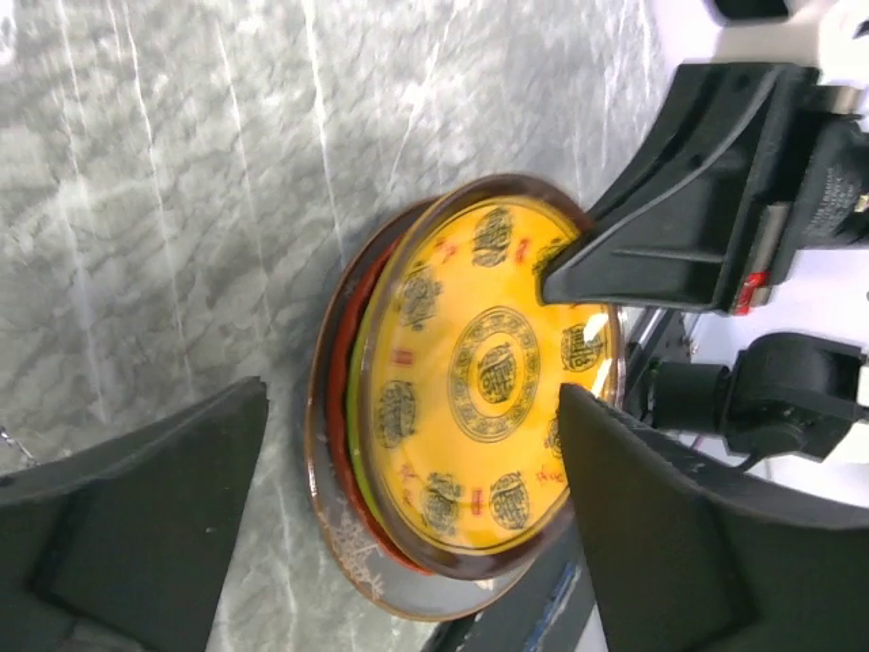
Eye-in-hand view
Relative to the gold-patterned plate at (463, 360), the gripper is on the left.
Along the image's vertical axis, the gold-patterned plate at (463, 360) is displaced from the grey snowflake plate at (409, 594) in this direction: up.
